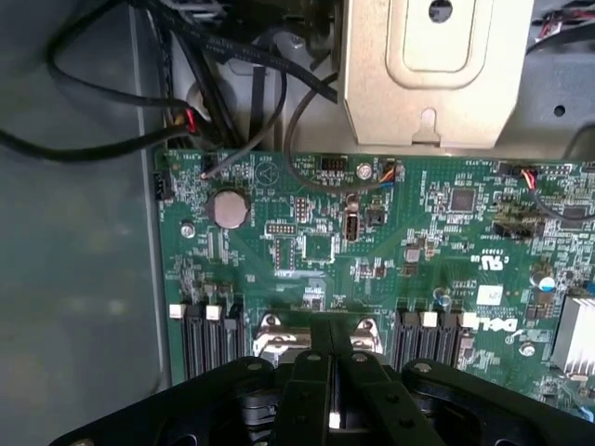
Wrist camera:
Comparing how far the spot at (45, 402) and the spot at (131, 160) are from the camera, the farther is the spot at (131, 160).
The depth of the spot at (350, 266) is 202 mm.
The cover at pixel (276, 339) is at a depth of 210 mm.
The metal bracket at pixel (437, 65) lies at roughly 98 mm from the camera.
Relative to the camera, the green motherboard at pixel (316, 242) sits at a depth of 199 mm.
Seen from the camera, the spot at (372, 197) lies at a depth of 191 mm.
